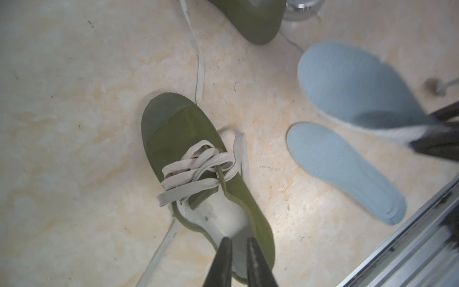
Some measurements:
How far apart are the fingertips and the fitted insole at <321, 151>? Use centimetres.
~23.6 centimetres.
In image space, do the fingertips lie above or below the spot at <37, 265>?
Above.
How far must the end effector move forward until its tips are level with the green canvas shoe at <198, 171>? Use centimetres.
~7.4 centimetres.
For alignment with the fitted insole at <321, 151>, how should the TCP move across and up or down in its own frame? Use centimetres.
14.7 centimetres to the right / 3.6 centimetres down.
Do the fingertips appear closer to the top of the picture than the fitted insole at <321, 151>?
No.
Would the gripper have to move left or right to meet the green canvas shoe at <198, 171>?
Left.
